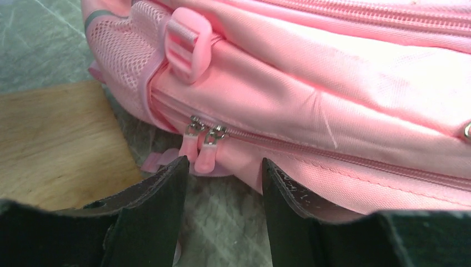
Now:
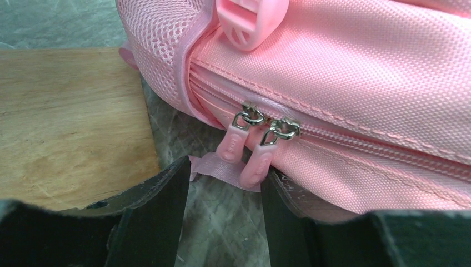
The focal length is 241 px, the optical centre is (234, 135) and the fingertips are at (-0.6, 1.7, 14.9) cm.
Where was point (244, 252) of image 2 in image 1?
[235, 254]
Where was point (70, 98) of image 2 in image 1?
[47, 141]
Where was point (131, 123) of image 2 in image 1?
[114, 158]
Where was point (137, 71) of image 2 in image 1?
[108, 103]
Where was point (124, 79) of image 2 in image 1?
[97, 115]
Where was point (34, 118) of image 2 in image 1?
[14, 168]
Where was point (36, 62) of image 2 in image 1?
[1, 109]
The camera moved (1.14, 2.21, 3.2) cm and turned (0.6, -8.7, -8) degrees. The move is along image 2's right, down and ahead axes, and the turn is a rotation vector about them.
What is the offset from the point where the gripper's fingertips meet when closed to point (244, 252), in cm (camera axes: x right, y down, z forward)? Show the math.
Same point in image 1: (235, 254)
Lens distortion: small
Corrected for the turn = (235, 254) rotated by (-0.6, 8.7, 8) degrees = (255, 260)
Parallax in x = 255 - 244 = 11 px
Pixels from centre = 255 - 234 = 21 px
Depth = (focal length * move right - pixels from centre * move ahead) / parallax = (241 * 1.14 - 21 * 3.2) / 11 = (274.74 - 67.2) / 11 = 207.54 / 11 = 18.9 cm
Right of the camera ≈ 0.7 cm
Down from the camera ≈ 9.3 cm
Offset = (right, down, depth) - fingertips = (0.7, 9.3, 18.9) - (-0.6, 1.7, 14.9) = (1.3, 7.6, 4.0) cm
Between the fingers? no
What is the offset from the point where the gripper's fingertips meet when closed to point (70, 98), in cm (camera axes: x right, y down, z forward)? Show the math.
Same point in image 1: (47, 141)
Lens distortion: small
Corrected for the turn = (47, 141) rotated by (-0.6, 8.7, 8) degrees = (100, 122)
Parallax in x = 100 - 70 = 30 px
Pixels from centre = 100 - 234 = -134 px
Depth = (focal length * move right - pixels from centre * move ahead) / parallax = (241 * 1.14 - (-134) * 3.2) / 30 = (274.74 - (-428.8)) / 30 = 703.54 / 30 = 23.5 cm
Right of the camera ≈ -16.3 cm
Down from the camera ≈ -3.6 cm
Offset = (right, down, depth) - fingertips = (-16.3, -3.6, 23.5) - (-0.6, 1.7, 14.9) = (-15.7, -5.3, 8.6) cm
Between the fingers? no
